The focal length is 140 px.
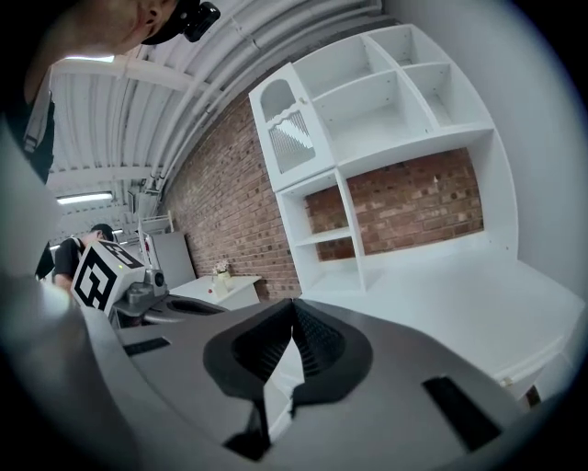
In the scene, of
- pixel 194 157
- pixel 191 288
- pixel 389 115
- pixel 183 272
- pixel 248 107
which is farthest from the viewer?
pixel 183 272

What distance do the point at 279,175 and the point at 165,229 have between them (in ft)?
11.60

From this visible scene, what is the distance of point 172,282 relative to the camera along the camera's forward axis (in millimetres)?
1544

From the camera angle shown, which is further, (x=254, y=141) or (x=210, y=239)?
(x=210, y=239)

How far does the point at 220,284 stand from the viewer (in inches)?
35.31

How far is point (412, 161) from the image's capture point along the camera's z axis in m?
0.56

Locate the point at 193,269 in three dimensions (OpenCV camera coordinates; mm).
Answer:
(-1757, 650, 2061)

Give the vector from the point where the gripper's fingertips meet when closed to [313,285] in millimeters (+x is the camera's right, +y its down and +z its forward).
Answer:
(104, 224, 577)

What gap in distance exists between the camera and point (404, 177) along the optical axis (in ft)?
1.95

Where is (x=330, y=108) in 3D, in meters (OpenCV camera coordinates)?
(0.164, -0.572, 0.509)

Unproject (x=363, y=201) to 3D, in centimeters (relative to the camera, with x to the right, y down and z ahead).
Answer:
(38.3, -16.6, 72.4)

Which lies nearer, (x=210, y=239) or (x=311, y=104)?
(x=311, y=104)

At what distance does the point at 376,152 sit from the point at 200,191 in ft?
6.08

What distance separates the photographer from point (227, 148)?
1174mm

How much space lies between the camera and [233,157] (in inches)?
45.22

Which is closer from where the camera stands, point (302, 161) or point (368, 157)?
point (368, 157)

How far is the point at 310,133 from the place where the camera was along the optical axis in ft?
1.57

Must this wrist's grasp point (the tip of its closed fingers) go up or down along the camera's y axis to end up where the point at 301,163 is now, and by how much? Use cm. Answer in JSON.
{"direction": "up", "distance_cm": 32.8}

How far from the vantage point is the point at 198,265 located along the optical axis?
1.89 metres

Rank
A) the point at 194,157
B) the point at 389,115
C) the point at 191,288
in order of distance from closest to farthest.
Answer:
the point at 389,115 < the point at 191,288 < the point at 194,157

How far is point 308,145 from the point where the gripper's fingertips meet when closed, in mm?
558

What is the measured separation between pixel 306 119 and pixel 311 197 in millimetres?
460

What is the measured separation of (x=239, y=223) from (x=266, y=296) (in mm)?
736

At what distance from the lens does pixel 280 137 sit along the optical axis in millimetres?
550

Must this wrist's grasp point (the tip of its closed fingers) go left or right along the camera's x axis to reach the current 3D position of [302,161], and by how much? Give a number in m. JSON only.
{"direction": "right", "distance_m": 0.039}

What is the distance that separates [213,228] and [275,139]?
4.300ft

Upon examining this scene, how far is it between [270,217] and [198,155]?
56.43 inches
